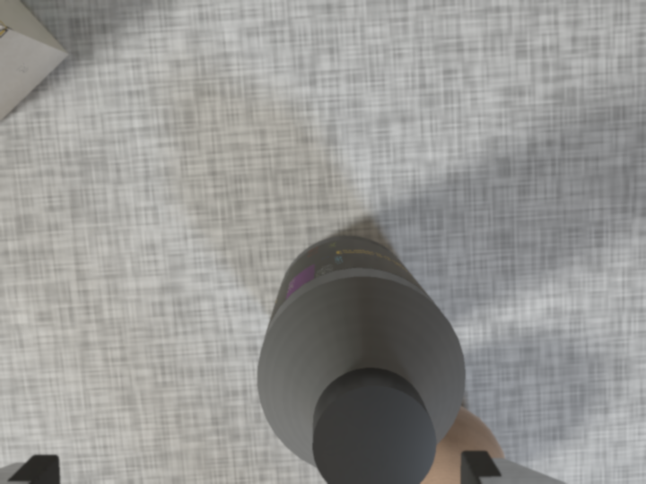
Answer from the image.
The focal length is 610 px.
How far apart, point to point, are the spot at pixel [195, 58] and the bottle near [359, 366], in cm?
17.8 cm
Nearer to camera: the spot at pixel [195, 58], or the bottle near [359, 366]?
The bottle near [359, 366]
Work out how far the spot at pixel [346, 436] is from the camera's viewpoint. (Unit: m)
0.147 m
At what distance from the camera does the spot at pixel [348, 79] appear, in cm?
28.1 cm
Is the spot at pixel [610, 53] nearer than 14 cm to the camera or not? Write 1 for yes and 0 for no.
0
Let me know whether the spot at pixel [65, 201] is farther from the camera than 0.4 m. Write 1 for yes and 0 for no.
0
